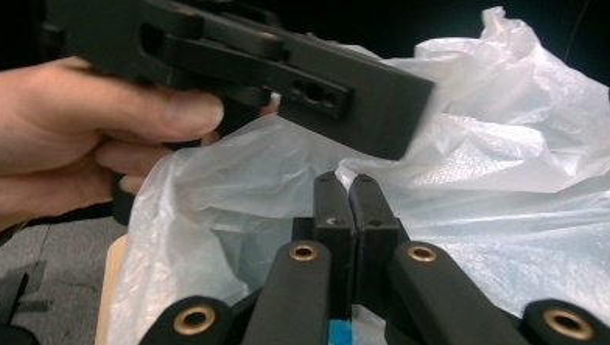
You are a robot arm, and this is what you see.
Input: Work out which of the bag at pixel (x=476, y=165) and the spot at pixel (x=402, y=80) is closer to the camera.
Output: The spot at pixel (x=402, y=80)
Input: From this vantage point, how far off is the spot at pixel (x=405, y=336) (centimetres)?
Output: 8 cm
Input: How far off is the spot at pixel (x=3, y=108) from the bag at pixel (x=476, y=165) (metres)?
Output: 0.18 m
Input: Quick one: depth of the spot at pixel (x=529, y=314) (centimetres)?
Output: 7 cm
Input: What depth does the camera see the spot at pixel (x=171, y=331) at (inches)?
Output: 3 in
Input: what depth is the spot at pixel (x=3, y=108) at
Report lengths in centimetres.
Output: 10 cm
